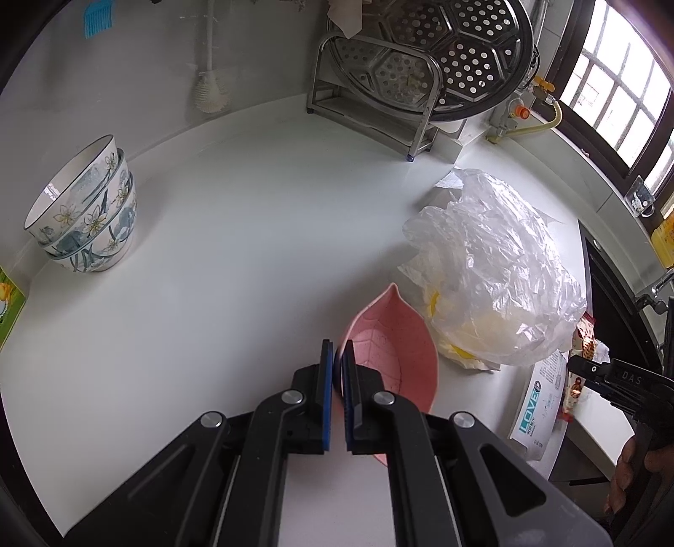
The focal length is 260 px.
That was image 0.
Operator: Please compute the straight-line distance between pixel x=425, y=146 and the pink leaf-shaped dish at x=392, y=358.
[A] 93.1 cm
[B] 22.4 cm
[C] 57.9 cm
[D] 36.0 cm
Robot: D
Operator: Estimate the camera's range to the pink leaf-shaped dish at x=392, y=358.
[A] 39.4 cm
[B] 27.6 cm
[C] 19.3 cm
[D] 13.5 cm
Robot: D
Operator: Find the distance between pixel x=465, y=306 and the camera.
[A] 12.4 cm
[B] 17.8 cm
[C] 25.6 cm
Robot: A
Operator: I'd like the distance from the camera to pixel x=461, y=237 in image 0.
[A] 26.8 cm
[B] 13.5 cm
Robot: B
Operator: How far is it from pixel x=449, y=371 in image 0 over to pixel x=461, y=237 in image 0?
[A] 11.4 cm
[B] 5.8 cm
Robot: A
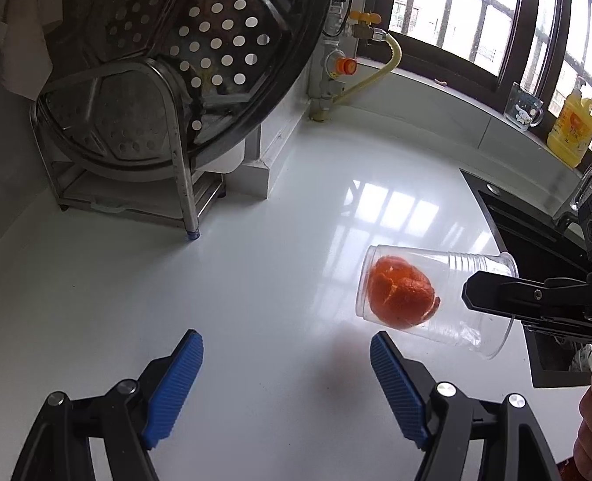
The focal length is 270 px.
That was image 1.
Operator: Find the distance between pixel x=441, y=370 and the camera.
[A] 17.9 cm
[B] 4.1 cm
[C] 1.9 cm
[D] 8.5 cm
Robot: A
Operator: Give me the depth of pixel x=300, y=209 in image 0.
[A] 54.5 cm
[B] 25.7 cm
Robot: B
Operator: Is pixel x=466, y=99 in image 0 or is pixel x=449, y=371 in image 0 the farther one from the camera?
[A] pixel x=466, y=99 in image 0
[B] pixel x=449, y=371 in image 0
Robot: A
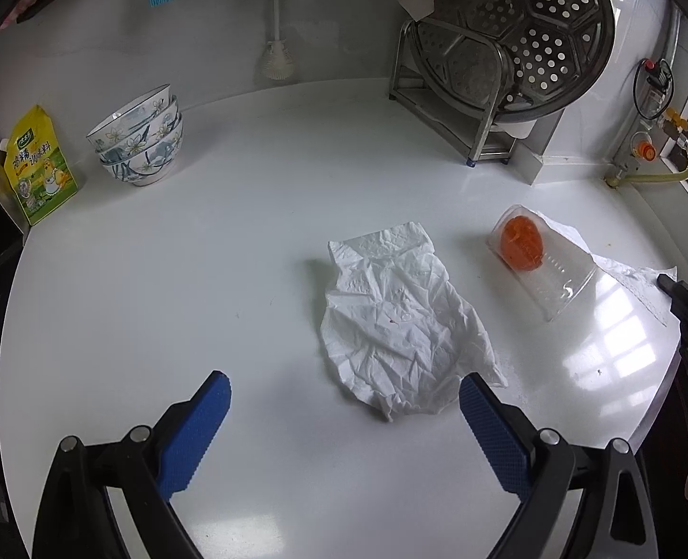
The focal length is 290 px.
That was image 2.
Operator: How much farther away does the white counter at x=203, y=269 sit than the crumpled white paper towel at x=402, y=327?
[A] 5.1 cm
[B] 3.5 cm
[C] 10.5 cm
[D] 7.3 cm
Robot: B
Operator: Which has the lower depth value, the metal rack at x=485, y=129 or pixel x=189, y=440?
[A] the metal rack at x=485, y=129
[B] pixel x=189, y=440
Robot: B
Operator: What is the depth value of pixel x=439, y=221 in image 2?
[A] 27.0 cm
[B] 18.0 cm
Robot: A
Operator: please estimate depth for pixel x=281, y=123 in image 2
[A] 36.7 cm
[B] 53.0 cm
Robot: A
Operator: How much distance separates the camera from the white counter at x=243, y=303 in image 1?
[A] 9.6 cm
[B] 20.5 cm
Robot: B
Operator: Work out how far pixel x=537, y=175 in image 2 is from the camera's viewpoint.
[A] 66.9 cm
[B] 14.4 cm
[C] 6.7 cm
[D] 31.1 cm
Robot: D
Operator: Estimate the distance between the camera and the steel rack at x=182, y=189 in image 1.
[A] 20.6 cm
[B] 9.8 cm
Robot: A
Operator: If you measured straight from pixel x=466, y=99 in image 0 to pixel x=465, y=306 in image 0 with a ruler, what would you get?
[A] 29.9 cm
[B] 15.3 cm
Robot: A
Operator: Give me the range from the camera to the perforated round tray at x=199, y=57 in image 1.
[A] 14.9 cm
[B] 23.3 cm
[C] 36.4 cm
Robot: A
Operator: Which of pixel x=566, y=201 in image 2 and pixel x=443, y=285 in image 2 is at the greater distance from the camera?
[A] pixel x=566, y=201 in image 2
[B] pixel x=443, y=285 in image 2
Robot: A
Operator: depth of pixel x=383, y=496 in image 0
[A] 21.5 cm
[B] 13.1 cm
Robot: B
